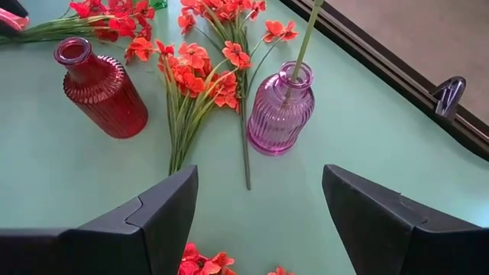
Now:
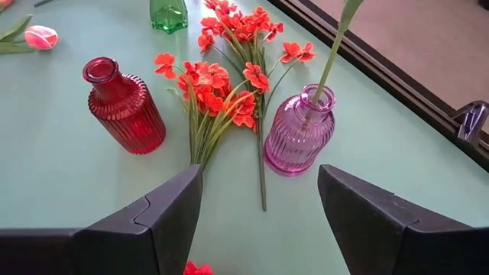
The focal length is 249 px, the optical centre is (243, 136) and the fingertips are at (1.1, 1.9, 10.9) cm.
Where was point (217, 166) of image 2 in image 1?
[201, 147]
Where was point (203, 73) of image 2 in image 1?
[182, 54]
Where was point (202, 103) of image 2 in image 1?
[182, 84]
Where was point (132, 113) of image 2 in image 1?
[110, 96]
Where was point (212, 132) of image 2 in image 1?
[193, 114]
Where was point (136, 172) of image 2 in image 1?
[118, 157]
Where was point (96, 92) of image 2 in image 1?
[71, 75]
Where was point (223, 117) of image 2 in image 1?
[203, 98]
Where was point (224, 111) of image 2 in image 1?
[204, 91]
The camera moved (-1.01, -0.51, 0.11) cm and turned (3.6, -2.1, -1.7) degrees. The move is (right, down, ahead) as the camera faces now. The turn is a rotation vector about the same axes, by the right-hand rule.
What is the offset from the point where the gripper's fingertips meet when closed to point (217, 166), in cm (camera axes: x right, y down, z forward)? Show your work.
Match in image 1: (201, 147)
Lens distortion: small
With the camera's turn undone = (201, 147) rotated by (-3.6, 2.1, 1.7) degrees = (210, 162)
Disparity in x = 210 - 217 = -7 px, too small to triangulate
Depth: about 31.5 cm
Right of the camera = (x - centre x) * depth / focal length = (217 - 243) * 31.5 / 249 = -3.3 cm
Down from the camera = (y - centre y) * depth / focal length = (166 - 136) * 31.5 / 249 = 3.8 cm
Offset = (right, down, depth) - fingertips = (-3.3, 3.8, 31.5) - (1.1, 1.9, 10.9) = (-4.4, 1.9, 20.6) cm
Between the fingers? no
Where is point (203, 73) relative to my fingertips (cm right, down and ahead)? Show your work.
Match in image 1: (182, 54)
Lens distortion: small
With the camera's turn undone = (182, 54) rotated by (-3.6, 2.1, 1.7) degrees = (195, 70)
Disparity in x = 195 - 203 = -8 px, too small to triangulate
Depth: about 31.4 cm
Right of the camera = (x - centre x) * depth / focal length = (203 - 243) * 31.4 / 249 = -5.0 cm
Down from the camera = (y - centre y) * depth / focal length = (73 - 136) * 31.4 / 249 = -7.9 cm
Offset = (right, down, depth) - fingertips = (-5.0, -7.9, 31.4) - (1.1, 1.9, 10.9) = (-6.1, -9.8, 20.5) cm
Between the fingers? no
